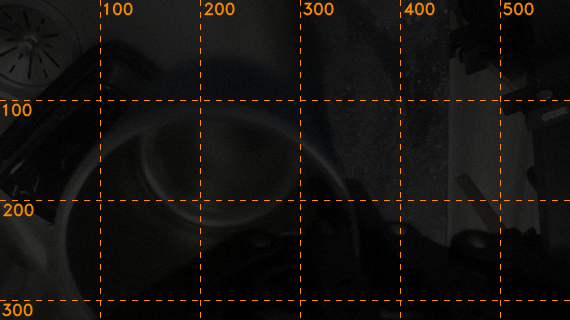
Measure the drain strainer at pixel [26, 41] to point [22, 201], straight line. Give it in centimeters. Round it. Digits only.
17
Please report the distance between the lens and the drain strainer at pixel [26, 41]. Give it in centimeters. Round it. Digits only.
42
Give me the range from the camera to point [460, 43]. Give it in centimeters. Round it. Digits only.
40
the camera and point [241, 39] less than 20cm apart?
no
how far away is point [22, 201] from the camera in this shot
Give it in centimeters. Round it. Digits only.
49
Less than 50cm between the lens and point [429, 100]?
yes
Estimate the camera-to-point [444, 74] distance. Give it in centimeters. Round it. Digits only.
32
